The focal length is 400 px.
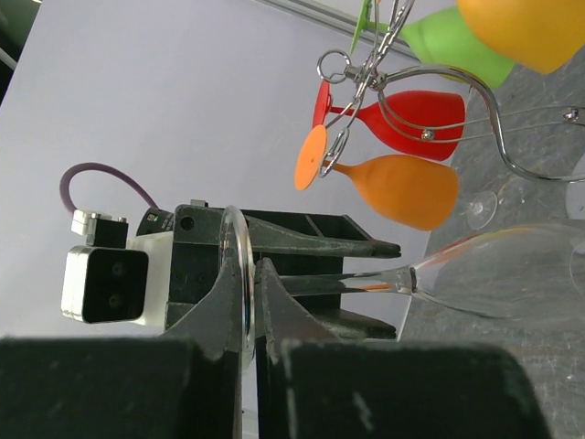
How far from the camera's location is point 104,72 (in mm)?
801

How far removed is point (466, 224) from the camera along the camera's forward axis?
2.384 ft

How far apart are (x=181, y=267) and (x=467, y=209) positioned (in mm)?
646

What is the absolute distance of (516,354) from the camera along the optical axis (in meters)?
0.530

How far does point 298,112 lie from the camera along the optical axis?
0.875 metres

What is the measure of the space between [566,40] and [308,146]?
240 millimetres

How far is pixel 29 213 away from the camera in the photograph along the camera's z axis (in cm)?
76.5

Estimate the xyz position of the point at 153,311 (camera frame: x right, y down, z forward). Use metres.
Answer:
(-0.083, 0.055, 0.227)

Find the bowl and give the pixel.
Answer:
(527, 274)

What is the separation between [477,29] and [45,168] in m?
0.792

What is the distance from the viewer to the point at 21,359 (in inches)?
1.22

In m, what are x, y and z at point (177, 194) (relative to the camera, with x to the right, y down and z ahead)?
(-0.245, -0.053, 0.821)

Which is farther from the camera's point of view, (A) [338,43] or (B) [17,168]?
(A) [338,43]

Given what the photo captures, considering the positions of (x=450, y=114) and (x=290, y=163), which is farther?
(x=290, y=163)

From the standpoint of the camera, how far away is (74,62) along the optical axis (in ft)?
2.593

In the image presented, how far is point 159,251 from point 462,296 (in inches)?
6.49

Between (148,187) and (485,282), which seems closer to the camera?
(485,282)

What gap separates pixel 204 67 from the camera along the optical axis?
0.840 m

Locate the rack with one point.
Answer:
(436, 77)
